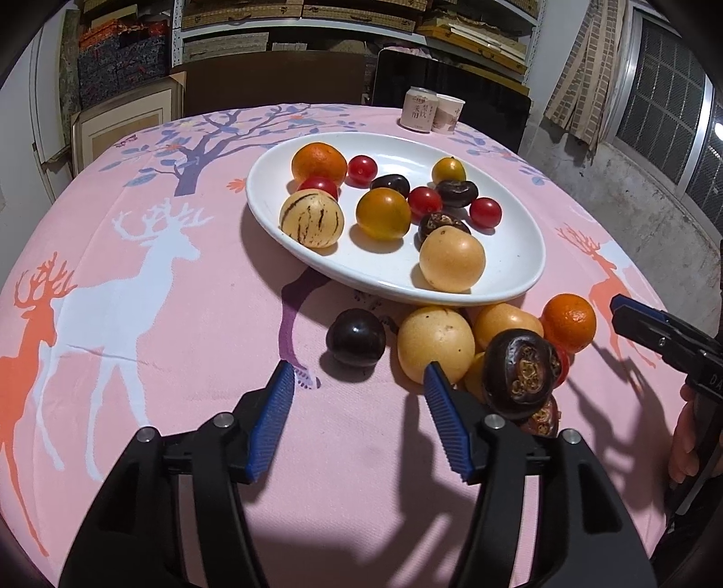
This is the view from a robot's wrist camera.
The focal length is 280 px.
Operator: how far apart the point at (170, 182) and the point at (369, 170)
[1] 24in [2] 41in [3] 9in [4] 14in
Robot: 3
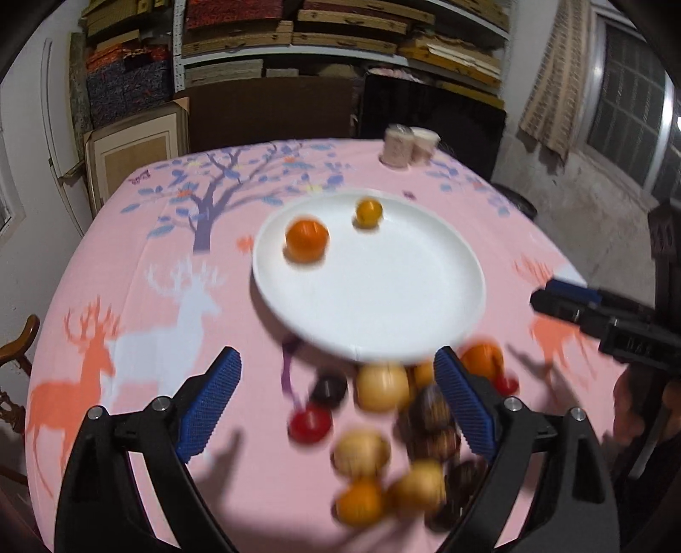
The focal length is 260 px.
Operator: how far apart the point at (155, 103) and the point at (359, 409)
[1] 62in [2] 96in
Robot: 1
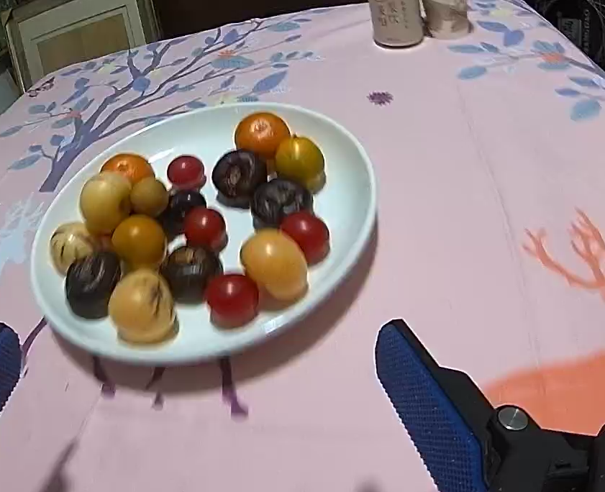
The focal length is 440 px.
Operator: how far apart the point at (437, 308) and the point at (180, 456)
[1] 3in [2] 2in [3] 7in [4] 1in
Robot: 3
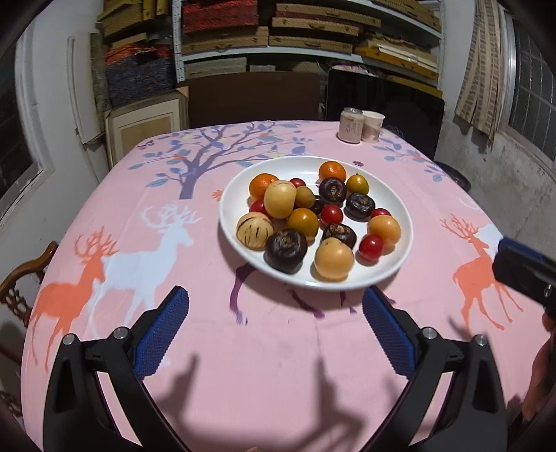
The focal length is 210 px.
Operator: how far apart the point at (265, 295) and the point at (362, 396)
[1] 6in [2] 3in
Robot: 1
